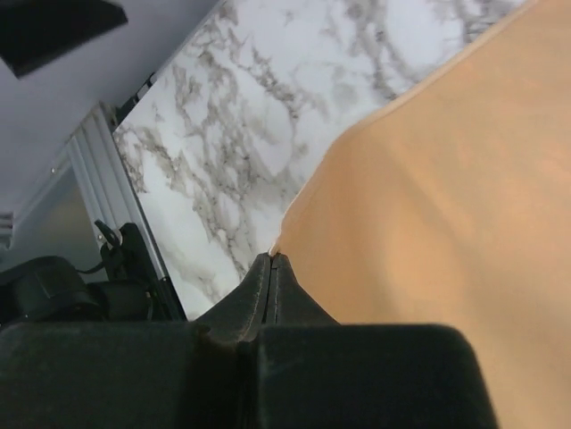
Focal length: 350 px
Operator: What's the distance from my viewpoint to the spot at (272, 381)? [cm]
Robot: It's 3 cm away.
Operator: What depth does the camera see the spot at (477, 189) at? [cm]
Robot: That's 26 cm.
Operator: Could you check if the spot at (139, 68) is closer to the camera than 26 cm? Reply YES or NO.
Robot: NO
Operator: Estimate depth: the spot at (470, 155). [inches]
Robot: Maybe 10 in.
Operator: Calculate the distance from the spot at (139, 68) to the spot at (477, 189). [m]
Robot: They're about 0.45 m apart.
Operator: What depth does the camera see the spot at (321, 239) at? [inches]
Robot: About 12 in from the camera.
